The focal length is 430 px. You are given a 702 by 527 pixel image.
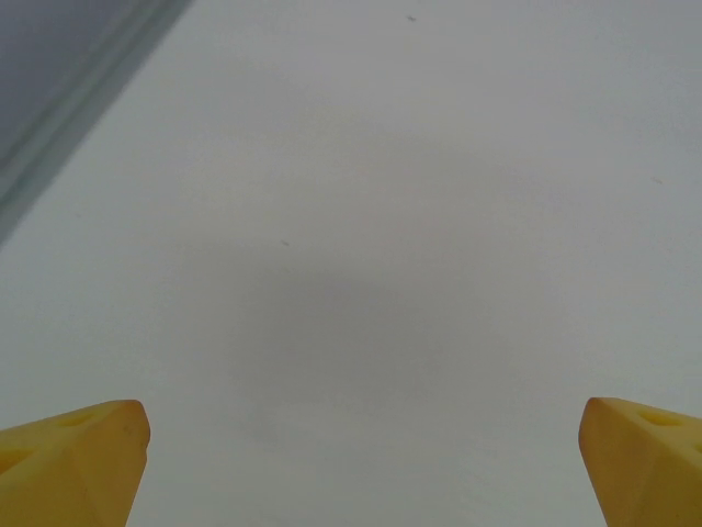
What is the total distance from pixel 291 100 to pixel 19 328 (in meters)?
0.19

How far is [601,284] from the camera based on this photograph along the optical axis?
0.736ft

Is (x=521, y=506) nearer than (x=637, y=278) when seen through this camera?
Yes

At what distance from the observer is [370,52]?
28.7 centimetres

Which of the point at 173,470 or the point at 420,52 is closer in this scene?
the point at 173,470

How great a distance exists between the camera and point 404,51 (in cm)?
28.9

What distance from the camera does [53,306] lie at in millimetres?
203

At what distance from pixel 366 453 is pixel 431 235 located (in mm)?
113

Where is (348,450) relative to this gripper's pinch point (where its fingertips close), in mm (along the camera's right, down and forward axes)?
(-2, 46, 91)

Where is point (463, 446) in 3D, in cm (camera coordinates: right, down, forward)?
(5.1, 8.0, 18.8)

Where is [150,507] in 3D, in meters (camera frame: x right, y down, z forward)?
(-0.079, 0.098, 0.172)

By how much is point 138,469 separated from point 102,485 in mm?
13

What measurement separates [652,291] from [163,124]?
11.29 inches

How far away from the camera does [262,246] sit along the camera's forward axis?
223 millimetres

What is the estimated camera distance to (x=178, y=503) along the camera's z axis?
17.3 centimetres

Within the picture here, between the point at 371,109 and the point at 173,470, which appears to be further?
the point at 371,109

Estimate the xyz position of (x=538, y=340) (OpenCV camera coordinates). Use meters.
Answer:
(0.093, 0.038, 0.210)

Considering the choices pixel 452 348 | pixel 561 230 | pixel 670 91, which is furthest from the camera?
pixel 670 91

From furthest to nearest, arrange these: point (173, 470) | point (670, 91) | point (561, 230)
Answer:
point (670, 91) → point (561, 230) → point (173, 470)

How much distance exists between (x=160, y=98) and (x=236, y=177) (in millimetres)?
77

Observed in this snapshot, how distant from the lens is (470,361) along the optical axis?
204mm

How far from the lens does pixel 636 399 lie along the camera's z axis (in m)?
0.20

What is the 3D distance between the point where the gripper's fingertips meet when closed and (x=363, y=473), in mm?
103

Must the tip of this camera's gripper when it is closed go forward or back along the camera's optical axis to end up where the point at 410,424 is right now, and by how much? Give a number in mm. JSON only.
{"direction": "forward", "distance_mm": 97}

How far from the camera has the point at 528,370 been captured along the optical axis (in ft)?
0.67

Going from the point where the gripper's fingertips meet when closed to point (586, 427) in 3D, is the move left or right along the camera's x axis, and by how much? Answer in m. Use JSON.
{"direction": "right", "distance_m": 0.049}

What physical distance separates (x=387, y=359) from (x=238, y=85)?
0.19 metres
